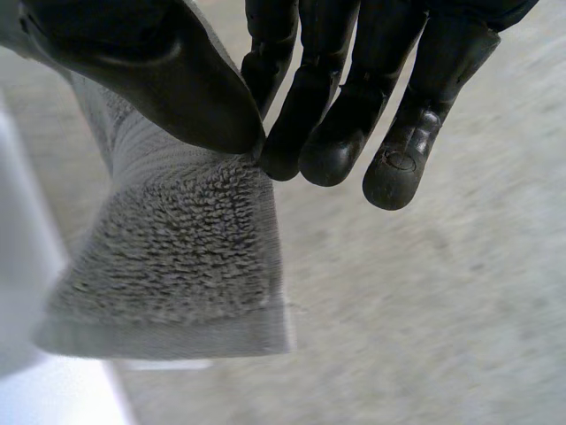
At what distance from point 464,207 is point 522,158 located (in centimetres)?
13.4

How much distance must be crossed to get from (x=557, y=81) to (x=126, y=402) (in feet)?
2.973

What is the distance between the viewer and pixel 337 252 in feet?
1.873

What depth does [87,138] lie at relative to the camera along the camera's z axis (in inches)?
24.76

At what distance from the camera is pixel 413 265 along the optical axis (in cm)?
56.2

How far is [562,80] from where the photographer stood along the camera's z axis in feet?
1.999

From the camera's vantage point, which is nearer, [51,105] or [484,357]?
[484,357]

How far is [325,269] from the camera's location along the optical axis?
0.567 meters

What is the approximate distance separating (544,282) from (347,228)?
0.322 meters

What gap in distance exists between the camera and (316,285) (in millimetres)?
563

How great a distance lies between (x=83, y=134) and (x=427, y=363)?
70.3 cm

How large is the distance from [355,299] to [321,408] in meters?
0.172

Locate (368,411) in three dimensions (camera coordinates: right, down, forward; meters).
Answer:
(0.135, 0.307, 0.526)

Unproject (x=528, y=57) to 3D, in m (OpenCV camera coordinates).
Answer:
(0.446, -0.272, 0.619)

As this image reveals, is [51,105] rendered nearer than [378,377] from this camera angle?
No

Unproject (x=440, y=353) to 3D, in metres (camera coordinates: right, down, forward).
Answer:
(0.249, 0.223, 0.536)

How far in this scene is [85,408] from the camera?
463 mm

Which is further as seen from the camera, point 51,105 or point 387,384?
point 51,105

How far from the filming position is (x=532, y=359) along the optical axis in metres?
0.529

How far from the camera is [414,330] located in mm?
543

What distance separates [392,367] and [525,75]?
21.86 inches
